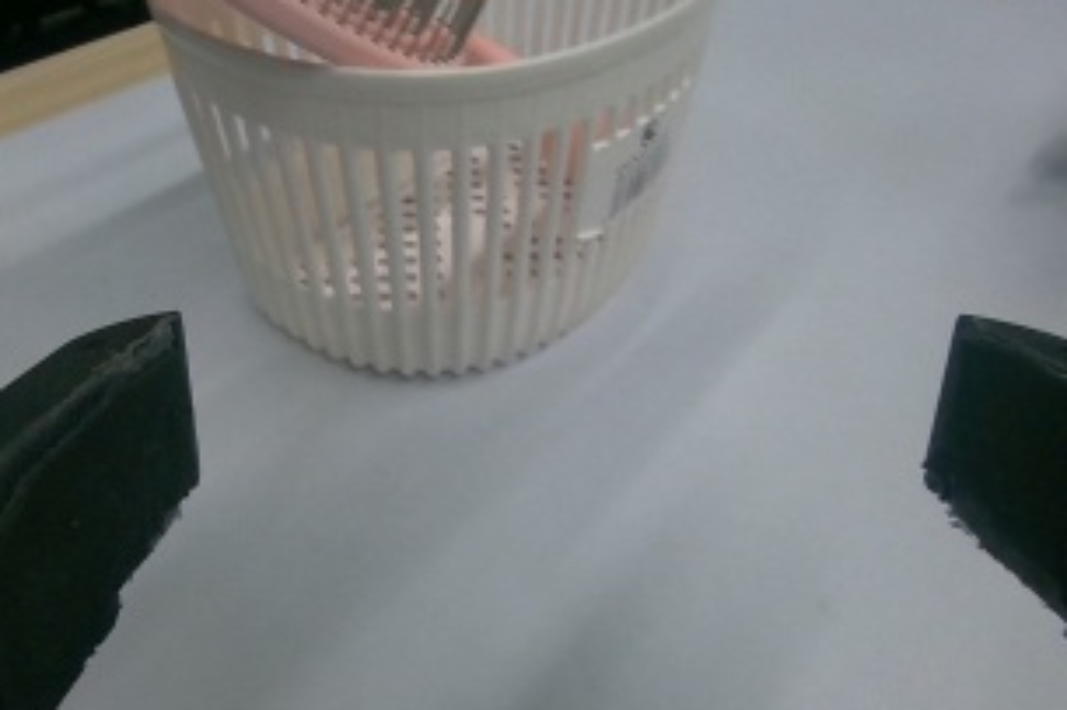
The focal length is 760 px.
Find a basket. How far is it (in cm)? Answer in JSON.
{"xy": [453, 201], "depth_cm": 17.4}
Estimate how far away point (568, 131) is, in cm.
17.1
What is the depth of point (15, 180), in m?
0.286
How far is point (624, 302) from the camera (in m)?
0.251
